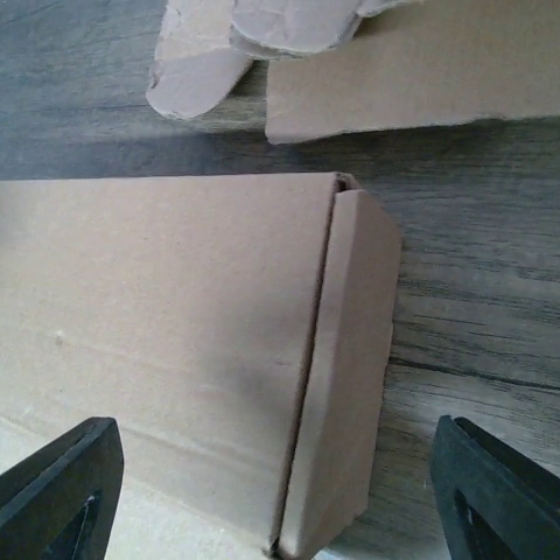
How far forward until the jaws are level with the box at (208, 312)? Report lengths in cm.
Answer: 3.7
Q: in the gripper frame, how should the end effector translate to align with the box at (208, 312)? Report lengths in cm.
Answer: left by 1.9 and up by 1.1
